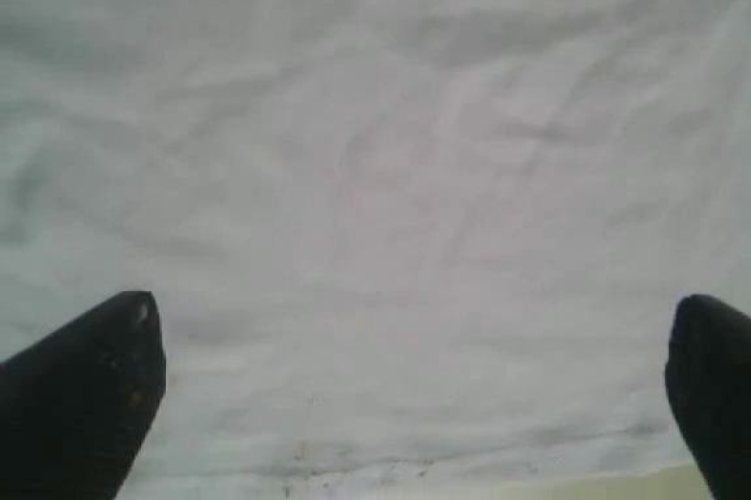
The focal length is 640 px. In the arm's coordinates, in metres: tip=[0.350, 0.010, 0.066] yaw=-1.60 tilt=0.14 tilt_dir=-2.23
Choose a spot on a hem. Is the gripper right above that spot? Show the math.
Hem: pixel (418, 468)
Where the gripper would land: (379, 152)
Gap right in the picture ~ 0.015 m
Gap up in the picture ~ -0.126 m
Picture right, in the arm's axes = (cos(yaw), sin(yaw)) = (cos(-1.60), sin(-1.60)) = (-0.029, -1.000)
Picture up, in the arm's axes = (-sin(yaw), cos(yaw)) = (1.000, -0.029)
Move = gap right * picture right + gap up * picture up = 0.015 * (-0.029, -1.000) + (-0.126) * (1.000, -0.029) = (-0.126, -0.011) m
Goal = tip + move = (0.350, 0.010) + (-0.126, -0.011) = (0.224, -0.001) m
Length of the move = sqrt((-0.126)**2 + (-0.011)**2) = 0.126 m
Lined up (within 0.02 m)? 0.126 >= 0.02, so no
